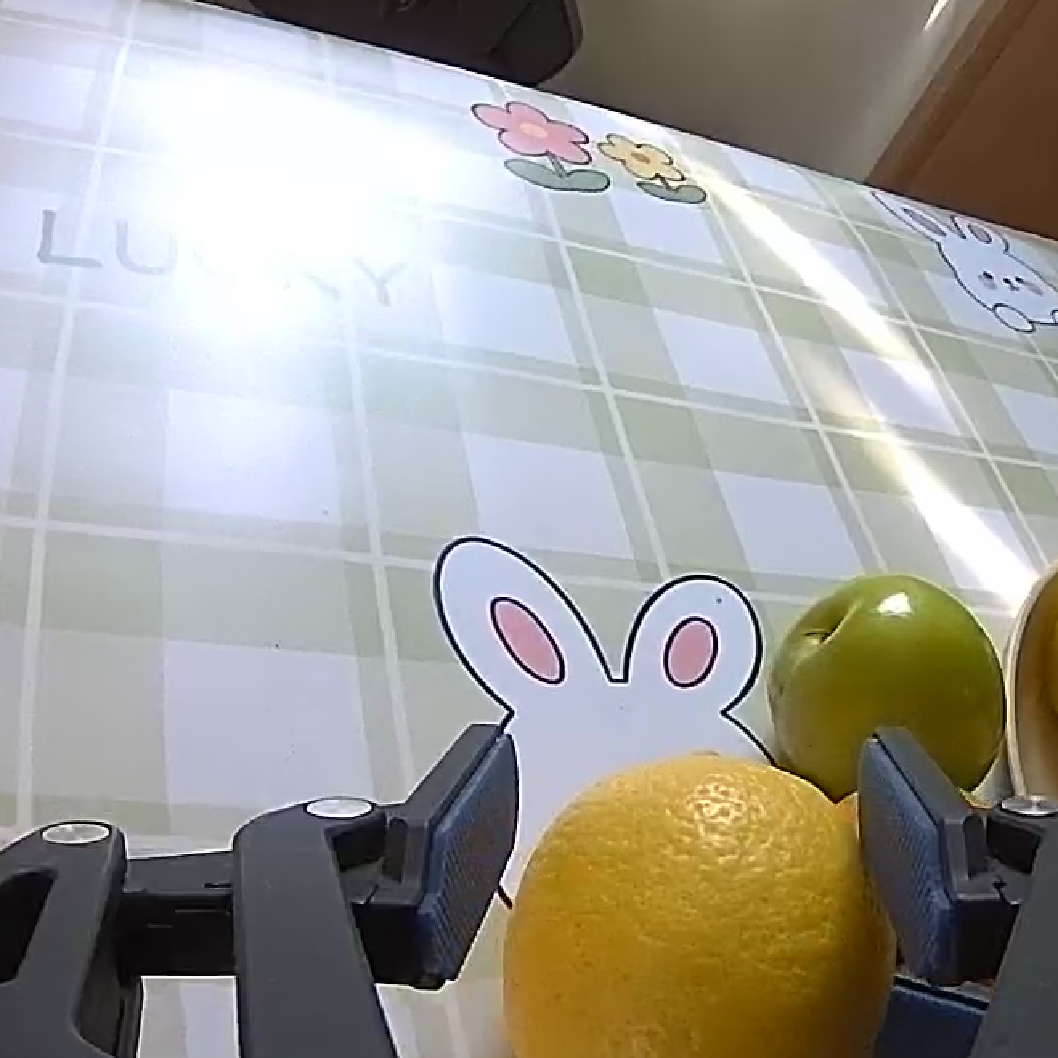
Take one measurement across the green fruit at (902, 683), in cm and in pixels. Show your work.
True size ~ 4.4 cm
Opposite edges: (769, 693), (1001, 676)
Size in the image = sqrt((1001 - 769)**2 + (693 - 676)**2) = 233 px
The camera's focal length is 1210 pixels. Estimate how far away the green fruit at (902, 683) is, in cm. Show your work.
Depth = focal length * true size / size in the image = 1210 * 4.4 / 233 = 22.8 cm
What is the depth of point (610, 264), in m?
0.33
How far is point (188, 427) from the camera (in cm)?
22.0
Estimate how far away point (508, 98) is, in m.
0.38
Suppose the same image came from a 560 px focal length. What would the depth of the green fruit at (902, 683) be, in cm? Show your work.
Depth = focal length * true size / size in the image = 560 * 4.4 / 233 = 10.6 cm
